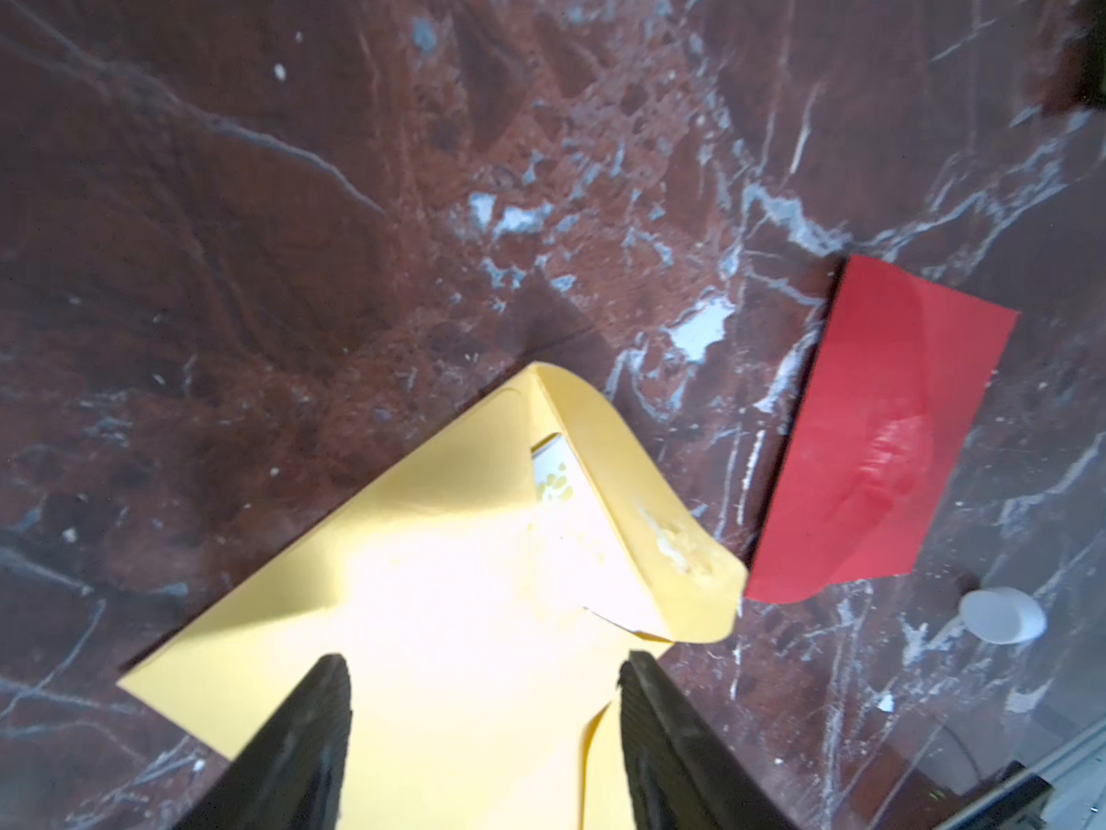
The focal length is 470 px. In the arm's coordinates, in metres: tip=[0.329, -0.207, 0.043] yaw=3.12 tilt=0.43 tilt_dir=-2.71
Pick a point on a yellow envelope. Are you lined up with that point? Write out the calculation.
Yellow envelope: pixel (522, 557)
Spot straight below the gripper: (444, 594)
Gap right in the image ≈ 0.022 m
Gap up in the image ≈ 0.005 m
Image right, in the arm's axes = (cos(yaw), sin(yaw)) = (cos(3.12), sin(3.12)) = (-1.000, 0.022)
Image up, in the arm's axes = (-sin(yaw), cos(yaw)) = (-0.022, -1.000)
Move = gap right · image right + gap up · image up = 0.022 · (-1.000, 0.022) + 0.005 · (-0.022, -1.000) = (-0.022, -0.005) m
New position = tip + move = (0.329, -0.207) + (-0.022, -0.005) = (0.307, -0.212) m
Distance to move = √((-0.022)² + (-0.005)²) = 0.023 m
Lined up (within 0.02 m)? 0.023 ≥ 0.02, so no
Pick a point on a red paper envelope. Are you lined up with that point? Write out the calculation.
Red paper envelope: pixel (914, 338)
Spot straight below the gripper: (444, 594)
Gap right in the image ≈ 0.137 m
Gap up in the image ≈ 0.055 m
Image right, in the arm's axes = (cos(yaw), sin(yaw)) = (cos(3.12), sin(3.12)) = (-1.000, 0.022)
Image up, in the arm's axes = (-sin(yaw), cos(yaw)) = (-0.022, -1.000)
Move = gap right · image right + gap up · image up = 0.137 · (-1.000, 0.022) + 0.055 · (-0.022, -1.000) = (-0.138, -0.052) m
New position = tip + move = (0.329, -0.207) + (-0.138, -0.052) = (0.191, -0.259) m
Distance to move = √((-0.138)² + (-0.052)²) = 0.147 m
Lined up (within 0.02 m)? 0.147 ≥ 0.02, so no
